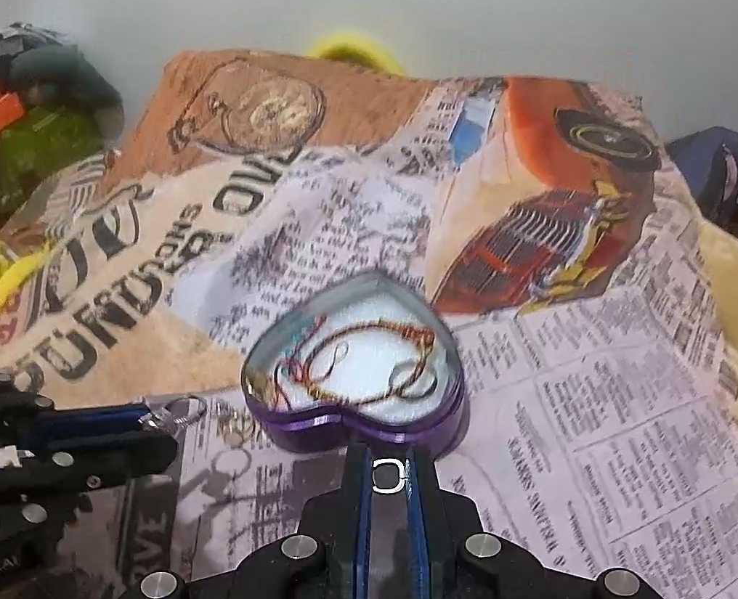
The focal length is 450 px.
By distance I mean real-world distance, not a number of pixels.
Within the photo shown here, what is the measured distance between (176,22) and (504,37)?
1.041 meters

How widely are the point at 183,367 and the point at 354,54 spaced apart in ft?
4.153

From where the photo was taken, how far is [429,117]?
0.608 meters

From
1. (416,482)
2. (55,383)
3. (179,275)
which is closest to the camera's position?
(416,482)

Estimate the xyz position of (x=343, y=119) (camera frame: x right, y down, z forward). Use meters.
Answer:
(-0.031, -0.220, 0.516)

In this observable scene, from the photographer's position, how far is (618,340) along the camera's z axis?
0.219 m

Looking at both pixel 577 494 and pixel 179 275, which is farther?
pixel 179 275

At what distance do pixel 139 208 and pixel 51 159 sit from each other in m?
1.387

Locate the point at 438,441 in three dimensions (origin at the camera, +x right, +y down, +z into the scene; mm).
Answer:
(29, 59, 181)

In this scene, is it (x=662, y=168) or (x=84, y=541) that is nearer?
(x=84, y=541)

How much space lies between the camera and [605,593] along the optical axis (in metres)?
0.056

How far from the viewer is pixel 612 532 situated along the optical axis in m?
0.142

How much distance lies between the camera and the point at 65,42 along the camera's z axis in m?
1.199

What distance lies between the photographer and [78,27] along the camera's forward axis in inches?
47.15

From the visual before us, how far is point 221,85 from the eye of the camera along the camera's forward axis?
0.548 m

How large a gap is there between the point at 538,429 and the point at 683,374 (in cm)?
9.5

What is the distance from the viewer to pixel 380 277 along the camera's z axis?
240mm

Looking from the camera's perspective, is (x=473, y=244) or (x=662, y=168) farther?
(x=662, y=168)

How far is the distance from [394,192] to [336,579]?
0.928 ft

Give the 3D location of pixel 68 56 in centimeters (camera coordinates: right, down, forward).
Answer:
(-106.0, -90.0, 115.7)

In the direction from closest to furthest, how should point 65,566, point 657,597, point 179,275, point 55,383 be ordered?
point 657,597 < point 65,566 < point 55,383 < point 179,275

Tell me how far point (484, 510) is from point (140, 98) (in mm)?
1763

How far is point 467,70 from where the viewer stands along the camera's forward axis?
3.920 ft
